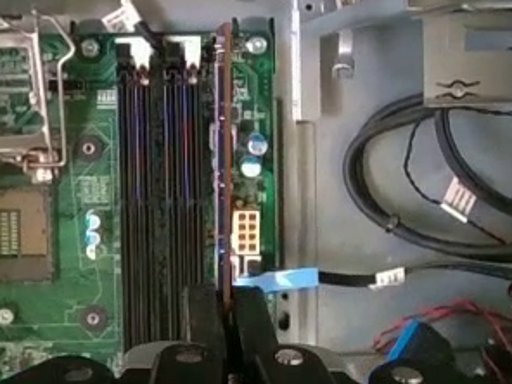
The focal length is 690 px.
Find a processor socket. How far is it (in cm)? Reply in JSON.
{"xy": [6, 234], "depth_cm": 29.9}
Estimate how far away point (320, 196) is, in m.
0.315
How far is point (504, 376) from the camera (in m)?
0.293
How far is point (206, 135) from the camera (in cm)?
29.4
